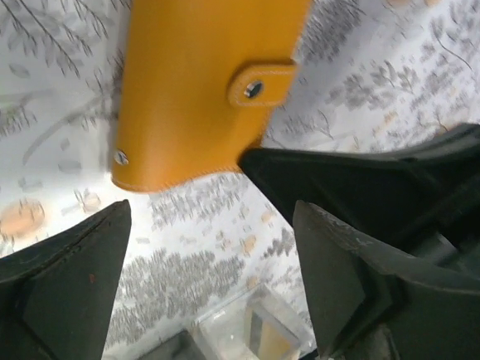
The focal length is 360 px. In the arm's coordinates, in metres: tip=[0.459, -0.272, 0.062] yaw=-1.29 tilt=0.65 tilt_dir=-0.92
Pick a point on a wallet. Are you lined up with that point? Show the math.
Wallet: pixel (218, 19)
Going straight down, the gripper lands at: (180, 175)
Gap right in the image ≈ 0.018 m
Gap up in the image ≈ 0.069 m
Image right, in the arm's axes = (cos(yaw), sin(yaw)) = (cos(-1.29), sin(-1.29)) = (0.277, -0.961)
Image up, in the arm's axes = (-sin(yaw), cos(yaw)) = (0.961, 0.277)
Move = gap right * image right + gap up * image up = 0.018 * (0.277, -0.961) + 0.069 * (0.961, 0.277) = (0.071, 0.002) m
Target = tip + move = (0.459, -0.272) + (0.071, 0.002) = (0.530, -0.270) m
Distance to move = sqrt(0.071^2 + 0.002^2) = 0.071 m
Lined up (within 0.02 m)? 0.071 >= 0.02, so no
